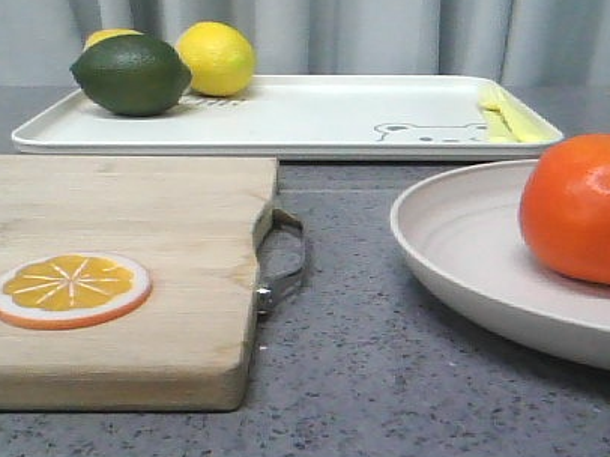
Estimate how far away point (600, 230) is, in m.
0.280
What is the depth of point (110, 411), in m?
0.231
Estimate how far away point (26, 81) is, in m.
0.751
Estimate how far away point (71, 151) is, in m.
0.480
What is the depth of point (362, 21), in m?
0.757
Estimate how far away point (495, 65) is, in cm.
75.3
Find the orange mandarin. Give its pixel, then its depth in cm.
(600, 208), 28.0 cm
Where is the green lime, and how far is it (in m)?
(128, 75), 0.572 m
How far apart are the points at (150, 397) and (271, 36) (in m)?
0.581
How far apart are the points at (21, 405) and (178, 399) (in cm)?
4.9
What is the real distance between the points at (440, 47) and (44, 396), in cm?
66.2
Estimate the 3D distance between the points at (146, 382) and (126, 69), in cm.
40.7
